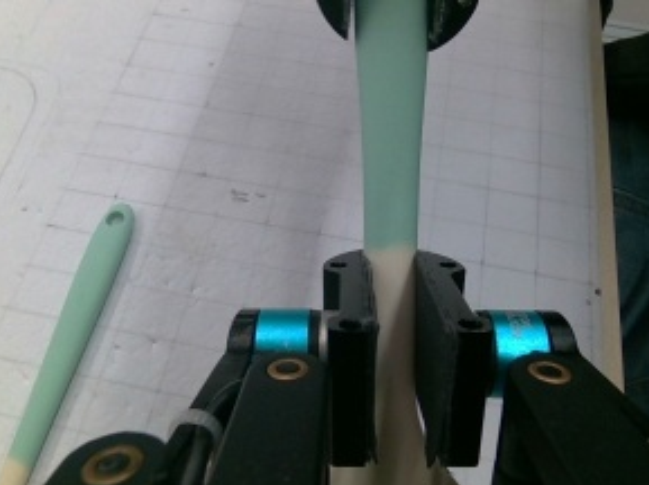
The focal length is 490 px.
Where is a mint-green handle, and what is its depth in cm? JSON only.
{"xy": [84, 302], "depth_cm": 19.3}
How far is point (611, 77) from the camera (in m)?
0.32
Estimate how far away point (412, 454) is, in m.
0.10
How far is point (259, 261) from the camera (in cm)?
20.7
